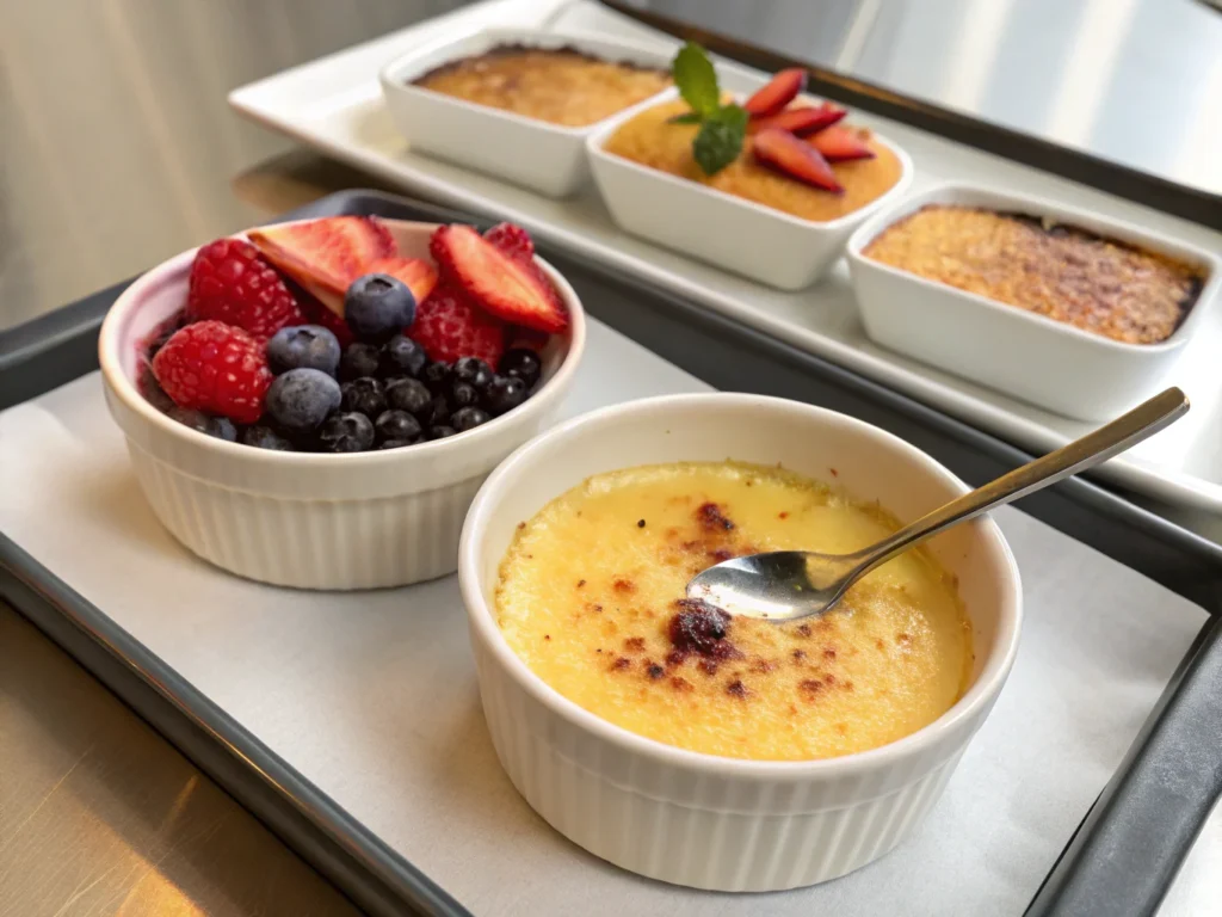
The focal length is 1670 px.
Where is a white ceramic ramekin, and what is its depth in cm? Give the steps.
Position in the image: (689, 785)
Edges: (659, 399), (785, 887)
Span in pixels = sqrt((785 - 659)^2 + (887 - 399)^2) = 504 px
Actual span: about 9.2 cm
Depth = focal length * actual span / span in pixels = 1670 * 9.2 / 504 = 30.5 cm
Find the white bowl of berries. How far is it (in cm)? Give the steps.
Position in the image: (338, 389)
Edges: (129, 444), (582, 326)
Span in pixels = sqrt((582 - 129)^2 + (444 - 326)^2) = 468 px
Actual span: about 10.1 cm
Depth = focal length * actual span / span in pixels = 1670 * 10.1 / 468 = 36.0 cm
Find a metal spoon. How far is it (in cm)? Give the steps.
Position in the image: (837, 572)
Edges: (695, 598), (1185, 407)
Span in pixels = sqrt((1185 - 695)^2 + (598 - 407)^2) = 526 px
Actual span: about 10.4 cm
Depth = focal length * actual span / span in pixels = 1670 * 10.4 / 526 = 33.0 cm
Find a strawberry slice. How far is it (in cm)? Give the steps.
Position in the image: (325, 252)
Edges: (261, 253), (395, 250)
Span in pixels = sqrt((395 - 261)^2 + (253 - 250)^2) = 134 px
Actual span: about 3.1 cm
Depth = focal length * actual span / span in pixels = 1670 * 3.1 / 134 = 38.6 cm
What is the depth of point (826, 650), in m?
0.322
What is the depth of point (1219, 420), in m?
0.423
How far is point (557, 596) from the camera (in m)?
0.330
